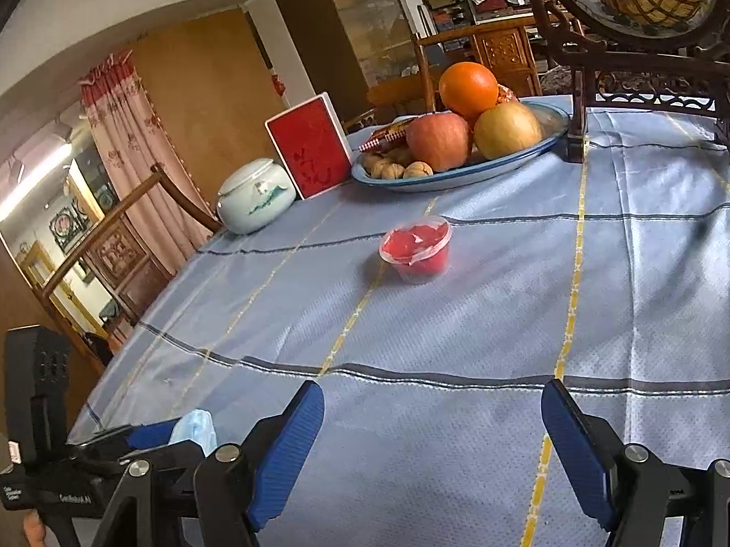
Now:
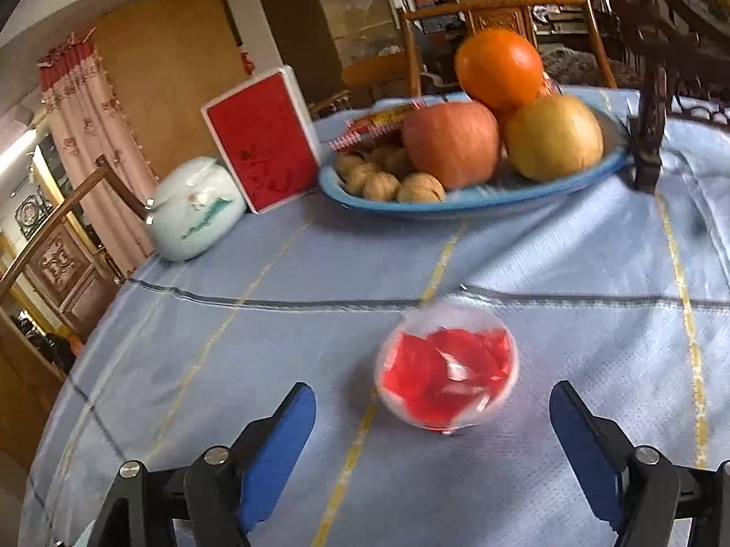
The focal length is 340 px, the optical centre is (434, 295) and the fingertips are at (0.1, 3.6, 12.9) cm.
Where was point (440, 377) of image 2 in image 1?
[410, 243]
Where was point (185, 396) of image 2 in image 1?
[252, 302]
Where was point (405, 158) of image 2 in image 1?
[409, 154]
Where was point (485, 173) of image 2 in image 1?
[460, 159]
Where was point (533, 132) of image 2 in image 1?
[486, 129]
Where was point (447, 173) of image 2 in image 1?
[434, 159]
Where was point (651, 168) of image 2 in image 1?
[575, 143]
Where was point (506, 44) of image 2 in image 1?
[468, 72]
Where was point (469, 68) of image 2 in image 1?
[446, 90]
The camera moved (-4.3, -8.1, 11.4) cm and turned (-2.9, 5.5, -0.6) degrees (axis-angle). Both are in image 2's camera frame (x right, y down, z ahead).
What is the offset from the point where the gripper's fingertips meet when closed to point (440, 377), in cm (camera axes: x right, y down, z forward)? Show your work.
Match in image 1: (410, 243)
Lens distortion: small
With the camera's turn undone = (410, 243) rotated by (2.9, -5.5, 0.6) degrees = (377, 224)
Disparity in y = 224 − 377 = -153 px
Pixels from centre = 224 − 295 = -71 px
Depth = (focal length × move down − pixels from centre × move ahead) ÷ disparity = (340 × (-8.1) − (-71) × 11.4) ÷ (-153) = (-2754 − (-809.4)) ÷ (-153) = -1944.6 ÷ (-153) = 12.7 cm
Right of the camera = (x − centre x) × depth ÷ focal length = (440 − 434) × 12.7 ÷ 340 = 0.2 cm
Down from the camera = (y − centre y) × depth ÷ focal length = (377 − 295) × 12.7 ÷ 340 = 3.1 cm
From the fingertips = (right, down, depth) − fingertips = (0.2, 3.1, 12.7) − (0.1, 3.6, 12.9) = (0.1, -0.5, -0.2) cm
Would the fingertips close on that exact spot? yes
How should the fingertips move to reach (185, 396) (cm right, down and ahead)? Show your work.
Match in image 1: (252, 302)
Lens distortion: too large to triangulate
Estimated depth ≈ 18.2 cm
Right of the camera ≈ -17.3 cm
Down from the camera ≈ 7.0 cm
From the fingertips = (right, down, depth) − fingertips = (-17.3, 7.0, 18.2) − (0.1, 3.6, 12.9) = (-17.4, 3.4, 5.3) cm
Would the fingertips close on that exact spot? no
